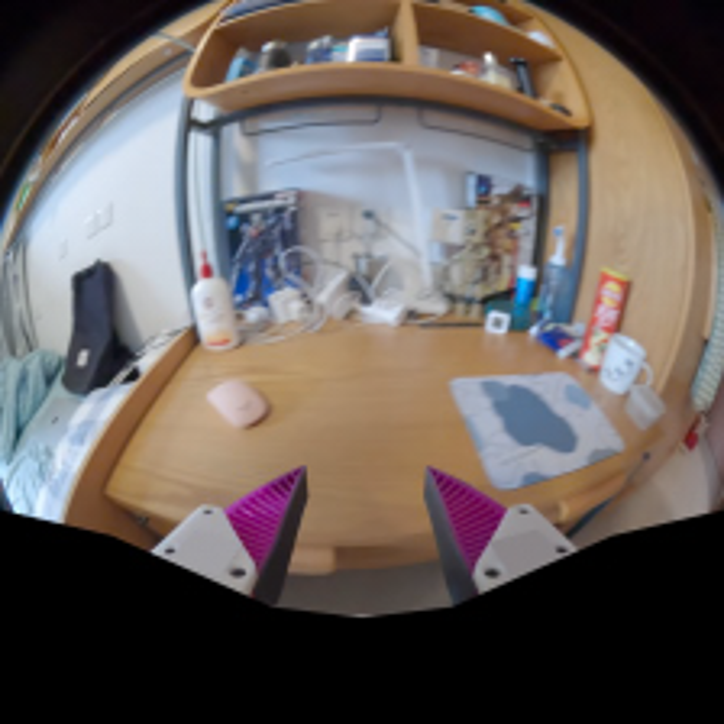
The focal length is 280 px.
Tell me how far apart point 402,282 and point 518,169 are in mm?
475

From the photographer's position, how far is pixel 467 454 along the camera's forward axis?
0.283 meters

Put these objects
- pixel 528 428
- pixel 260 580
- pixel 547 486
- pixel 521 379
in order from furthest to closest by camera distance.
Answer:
pixel 521 379 → pixel 528 428 → pixel 547 486 → pixel 260 580

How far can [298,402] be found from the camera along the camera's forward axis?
36.5cm

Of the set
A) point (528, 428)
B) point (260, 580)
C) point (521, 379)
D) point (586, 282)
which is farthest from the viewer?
point (586, 282)

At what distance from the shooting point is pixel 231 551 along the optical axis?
7.0cm

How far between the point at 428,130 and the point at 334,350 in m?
0.574

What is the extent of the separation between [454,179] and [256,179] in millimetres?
474

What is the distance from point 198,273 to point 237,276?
4.01 inches

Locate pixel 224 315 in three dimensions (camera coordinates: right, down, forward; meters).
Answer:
(-0.248, -0.083, 0.463)

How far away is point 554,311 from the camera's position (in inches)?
22.50

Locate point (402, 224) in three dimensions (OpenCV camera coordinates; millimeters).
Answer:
(94, -322, 610)

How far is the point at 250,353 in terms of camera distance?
475 millimetres

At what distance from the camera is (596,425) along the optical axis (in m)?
0.292

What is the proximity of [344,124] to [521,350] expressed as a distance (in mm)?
633

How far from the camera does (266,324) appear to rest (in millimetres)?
582

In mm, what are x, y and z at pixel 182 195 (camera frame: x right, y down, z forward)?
(-363, -335, 405)

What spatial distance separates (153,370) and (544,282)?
84.7 centimetres

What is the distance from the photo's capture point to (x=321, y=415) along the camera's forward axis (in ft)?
1.125

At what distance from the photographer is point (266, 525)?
0.302ft

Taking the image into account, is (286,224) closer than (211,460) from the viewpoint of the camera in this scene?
No

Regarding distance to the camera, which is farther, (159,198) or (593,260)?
(159,198)

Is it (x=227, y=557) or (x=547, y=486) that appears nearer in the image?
(x=227, y=557)
